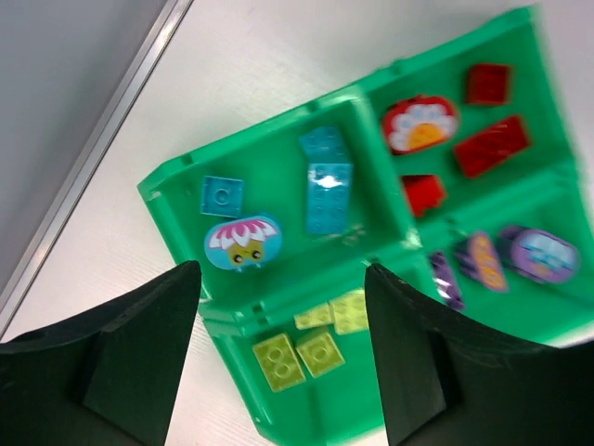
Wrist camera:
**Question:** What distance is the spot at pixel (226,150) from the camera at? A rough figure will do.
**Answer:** Its depth is about 23 cm.

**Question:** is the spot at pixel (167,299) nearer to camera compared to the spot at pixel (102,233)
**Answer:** Yes

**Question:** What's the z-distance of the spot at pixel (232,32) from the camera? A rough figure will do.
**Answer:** The camera is 30 cm from the spot at pixel (232,32).

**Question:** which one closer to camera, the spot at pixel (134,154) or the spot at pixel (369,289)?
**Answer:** The spot at pixel (369,289), it seems.

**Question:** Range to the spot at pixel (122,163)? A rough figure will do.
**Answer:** About 31 cm from the camera.

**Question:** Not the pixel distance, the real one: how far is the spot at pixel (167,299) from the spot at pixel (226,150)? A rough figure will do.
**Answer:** Around 14 cm, point to point.

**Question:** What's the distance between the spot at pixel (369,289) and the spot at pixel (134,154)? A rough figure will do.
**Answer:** It comes to 25 cm.

